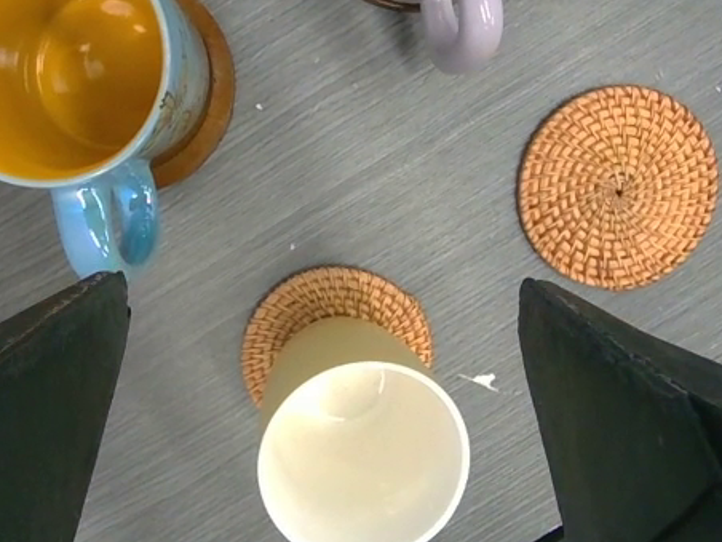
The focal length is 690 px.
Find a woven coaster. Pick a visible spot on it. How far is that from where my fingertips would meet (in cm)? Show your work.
Where the fingertips would meet: pixel (320, 286), depth ~ 14.9 cm
Woven coaster: pixel (617, 191), depth ~ 36.1 cm
Forward = object depth - fingertip depth = 36.1 - 14.9 = 21.2 cm
Right of the fingertips ~ 15.2 cm
Down from the fingertips ~ -2.4 cm
Straight-line distance = sqrt(forward**2 + right**2 + down**2) = sqrt(21.2**2 + 15.2**2 + (-2.4)**2) = 26.2 cm
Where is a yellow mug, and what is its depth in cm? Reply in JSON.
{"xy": [56, 63], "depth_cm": 32.3}
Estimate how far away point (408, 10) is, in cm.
34.1
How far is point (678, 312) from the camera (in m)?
0.377
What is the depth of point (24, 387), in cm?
9.9
